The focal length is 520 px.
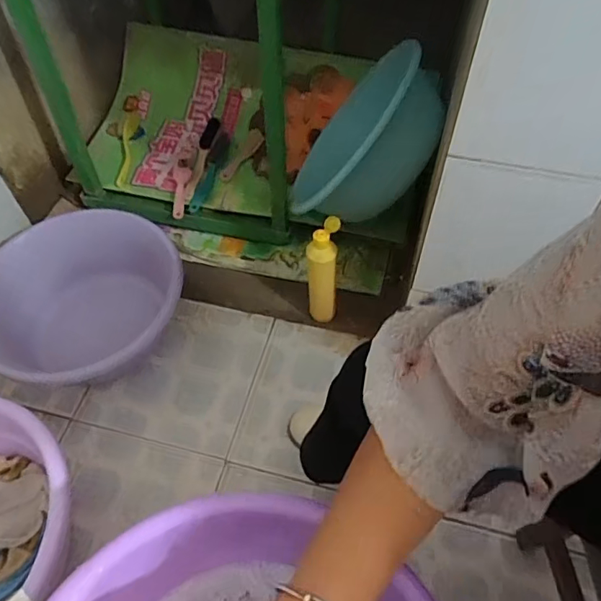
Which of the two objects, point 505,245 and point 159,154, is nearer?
point 505,245

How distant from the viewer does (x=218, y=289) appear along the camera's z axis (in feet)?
3.506

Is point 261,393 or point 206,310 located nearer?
point 261,393

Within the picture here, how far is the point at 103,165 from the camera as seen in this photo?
1.310 metres

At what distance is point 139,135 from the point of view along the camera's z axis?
1243 millimetres

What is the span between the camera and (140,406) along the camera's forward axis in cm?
94.1

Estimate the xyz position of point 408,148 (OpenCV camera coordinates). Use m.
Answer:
(0.194, -0.272, 0.939)

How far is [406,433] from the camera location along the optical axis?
356mm

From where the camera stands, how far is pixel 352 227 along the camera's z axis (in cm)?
102.4

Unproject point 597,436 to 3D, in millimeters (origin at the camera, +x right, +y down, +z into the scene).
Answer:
(169, 77, 298)

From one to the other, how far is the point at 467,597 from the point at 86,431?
2.190ft

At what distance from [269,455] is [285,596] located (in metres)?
0.541

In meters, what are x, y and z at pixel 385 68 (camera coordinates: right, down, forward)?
(0.169, -0.459, 1.034)

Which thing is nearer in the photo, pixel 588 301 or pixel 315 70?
pixel 588 301

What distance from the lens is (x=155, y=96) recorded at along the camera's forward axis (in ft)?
4.264

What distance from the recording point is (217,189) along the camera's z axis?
1.167 m

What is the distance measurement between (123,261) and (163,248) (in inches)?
3.21

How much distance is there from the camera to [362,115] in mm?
1153

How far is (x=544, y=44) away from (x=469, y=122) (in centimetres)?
9.6

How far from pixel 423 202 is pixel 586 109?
0.406 meters

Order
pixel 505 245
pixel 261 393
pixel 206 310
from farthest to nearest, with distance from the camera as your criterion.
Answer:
pixel 206 310 > pixel 261 393 > pixel 505 245

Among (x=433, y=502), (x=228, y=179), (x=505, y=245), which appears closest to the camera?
(x=433, y=502)

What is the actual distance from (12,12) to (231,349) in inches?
28.80
